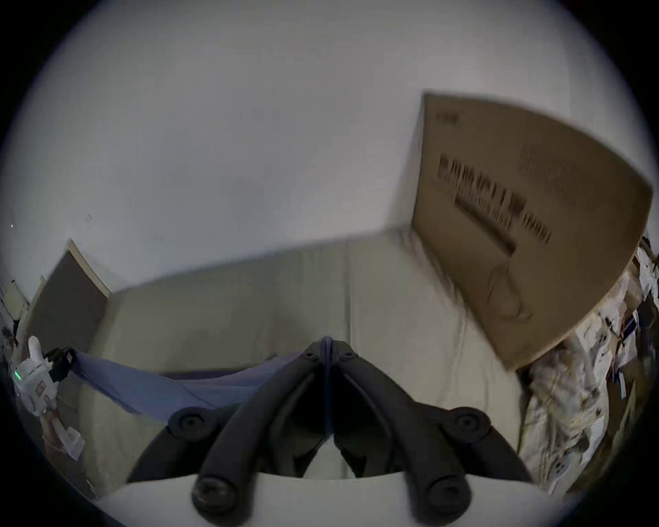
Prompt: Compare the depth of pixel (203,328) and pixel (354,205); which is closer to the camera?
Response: pixel (203,328)

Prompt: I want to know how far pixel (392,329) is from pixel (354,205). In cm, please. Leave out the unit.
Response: 39.8

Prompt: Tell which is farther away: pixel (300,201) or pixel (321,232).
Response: pixel (321,232)

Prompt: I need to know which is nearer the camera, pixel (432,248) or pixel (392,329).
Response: pixel (392,329)

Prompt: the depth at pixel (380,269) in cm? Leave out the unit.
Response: 52.7

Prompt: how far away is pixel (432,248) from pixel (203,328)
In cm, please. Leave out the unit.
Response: 71.4

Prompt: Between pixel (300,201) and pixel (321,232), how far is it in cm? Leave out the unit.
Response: 13.7

